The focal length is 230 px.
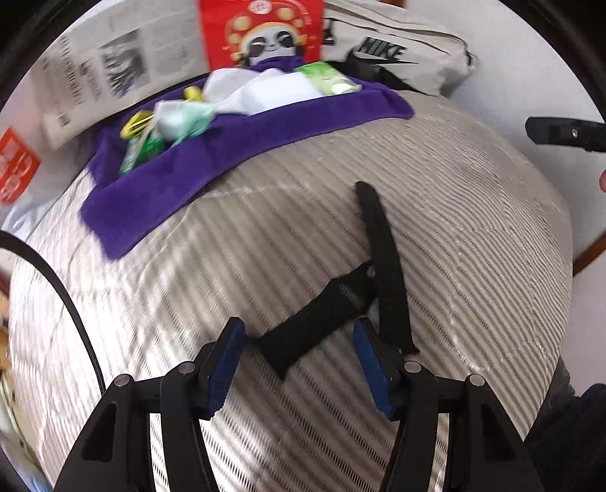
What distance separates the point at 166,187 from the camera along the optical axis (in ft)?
0.507

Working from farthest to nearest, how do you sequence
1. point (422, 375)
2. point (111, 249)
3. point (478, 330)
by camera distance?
point (111, 249) > point (478, 330) > point (422, 375)

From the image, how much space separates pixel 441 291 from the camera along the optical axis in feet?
0.449

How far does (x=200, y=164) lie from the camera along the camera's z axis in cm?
15.9

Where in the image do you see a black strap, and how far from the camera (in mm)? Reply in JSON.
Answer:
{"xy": [383, 257], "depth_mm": 145}

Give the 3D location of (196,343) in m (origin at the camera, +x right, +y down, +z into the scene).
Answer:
(-0.060, 0.047, 0.121)

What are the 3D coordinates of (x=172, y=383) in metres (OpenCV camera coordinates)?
(-0.043, 0.041, 0.063)

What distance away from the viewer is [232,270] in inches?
5.68

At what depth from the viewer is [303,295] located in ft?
0.449

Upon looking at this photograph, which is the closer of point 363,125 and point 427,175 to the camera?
point 427,175

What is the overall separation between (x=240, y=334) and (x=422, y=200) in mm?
178

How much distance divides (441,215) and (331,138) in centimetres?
13.4

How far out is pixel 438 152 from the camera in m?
0.221

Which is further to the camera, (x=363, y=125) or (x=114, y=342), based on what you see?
(x=363, y=125)

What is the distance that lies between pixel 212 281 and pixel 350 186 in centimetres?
12.9

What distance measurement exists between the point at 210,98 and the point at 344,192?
8.29 inches

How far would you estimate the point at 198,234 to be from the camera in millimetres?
158

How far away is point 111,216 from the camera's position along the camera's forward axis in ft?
0.456
